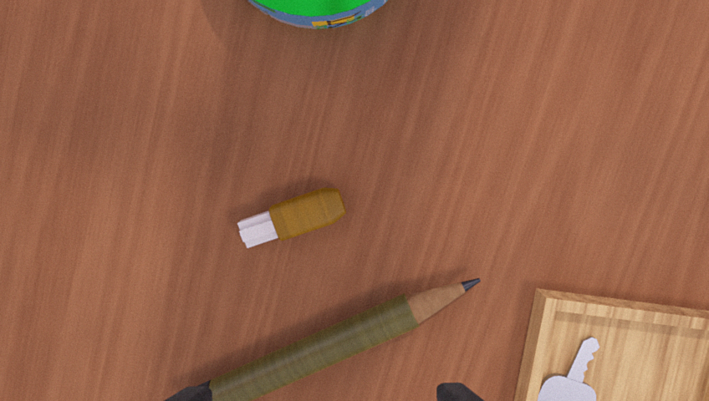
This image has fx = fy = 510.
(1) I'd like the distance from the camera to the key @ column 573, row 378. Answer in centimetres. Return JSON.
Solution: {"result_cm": 23.5}
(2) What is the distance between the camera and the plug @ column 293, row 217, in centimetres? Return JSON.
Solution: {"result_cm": 21.5}
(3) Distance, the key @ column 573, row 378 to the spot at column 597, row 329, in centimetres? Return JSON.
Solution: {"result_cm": 2.5}
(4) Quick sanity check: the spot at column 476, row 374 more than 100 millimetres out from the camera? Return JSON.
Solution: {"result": true}
